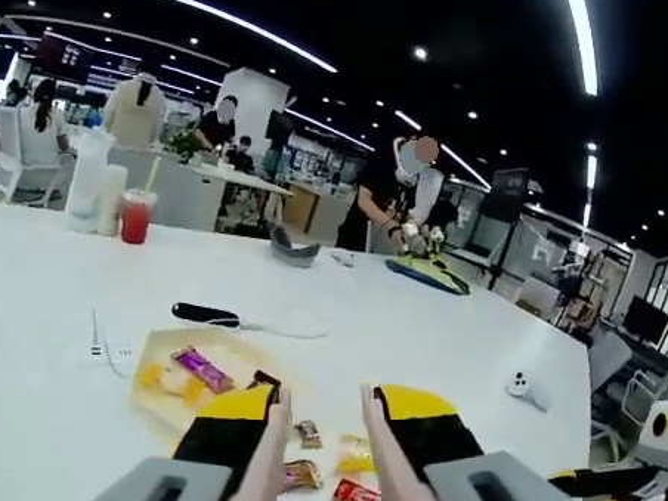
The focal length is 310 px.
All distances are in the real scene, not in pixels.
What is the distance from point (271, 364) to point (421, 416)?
0.367 m

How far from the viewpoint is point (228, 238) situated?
98.3 centimetres

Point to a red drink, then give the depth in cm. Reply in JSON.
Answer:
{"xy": [136, 219], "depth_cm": 63.6}

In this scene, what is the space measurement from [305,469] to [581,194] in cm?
662.7

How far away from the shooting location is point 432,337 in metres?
0.767

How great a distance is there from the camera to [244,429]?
0.252 feet

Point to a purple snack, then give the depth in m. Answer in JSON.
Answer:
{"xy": [195, 368], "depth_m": 0.344}

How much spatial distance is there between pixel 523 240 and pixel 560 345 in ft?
17.109

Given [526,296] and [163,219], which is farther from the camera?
[526,296]

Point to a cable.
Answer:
[207,315]

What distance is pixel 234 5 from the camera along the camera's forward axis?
106.64 inches

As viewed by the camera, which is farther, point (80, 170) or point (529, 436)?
point (80, 170)

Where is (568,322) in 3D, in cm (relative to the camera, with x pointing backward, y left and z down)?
(-407.7, -397.2, 124.3)

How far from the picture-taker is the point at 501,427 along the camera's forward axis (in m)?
0.444

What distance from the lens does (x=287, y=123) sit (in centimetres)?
364.4

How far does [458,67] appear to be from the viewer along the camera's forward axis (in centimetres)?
311.7

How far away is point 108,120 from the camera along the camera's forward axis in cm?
158.3

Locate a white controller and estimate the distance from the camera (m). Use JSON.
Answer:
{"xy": [520, 389], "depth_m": 0.564}

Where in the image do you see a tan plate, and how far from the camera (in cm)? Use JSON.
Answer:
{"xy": [155, 396], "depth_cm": 27.8}

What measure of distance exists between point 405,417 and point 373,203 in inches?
61.60

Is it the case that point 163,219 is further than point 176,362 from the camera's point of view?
Yes

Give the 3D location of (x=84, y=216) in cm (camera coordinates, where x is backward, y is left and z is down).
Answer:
(-57.6, 60.3, -7.9)
